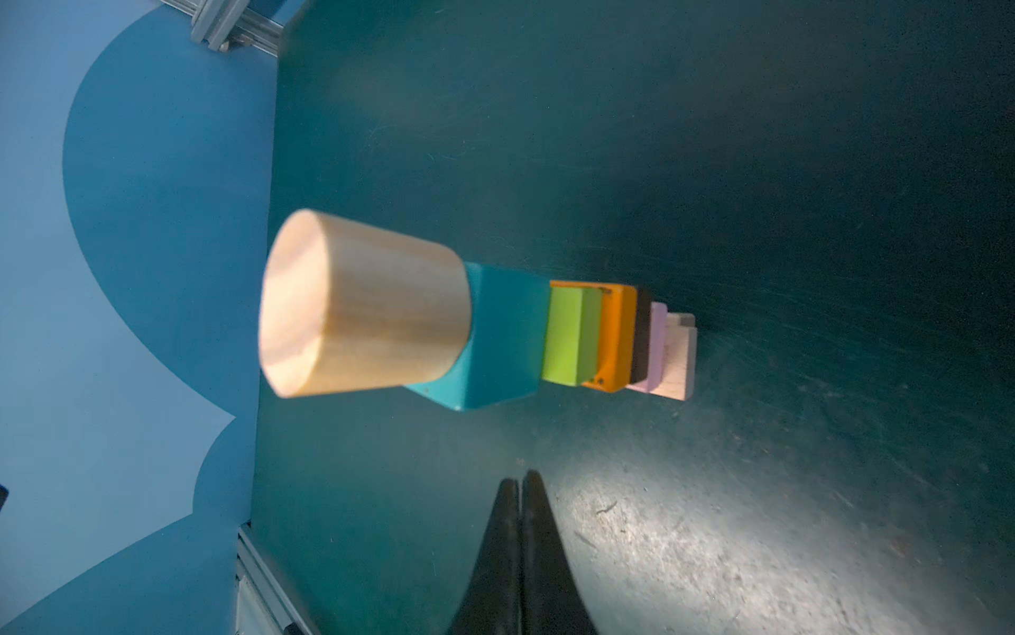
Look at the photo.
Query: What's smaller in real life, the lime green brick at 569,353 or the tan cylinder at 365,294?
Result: the lime green brick
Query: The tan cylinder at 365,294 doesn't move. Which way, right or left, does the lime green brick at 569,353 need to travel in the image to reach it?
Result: left
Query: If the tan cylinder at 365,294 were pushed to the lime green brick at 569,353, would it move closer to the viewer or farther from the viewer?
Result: farther
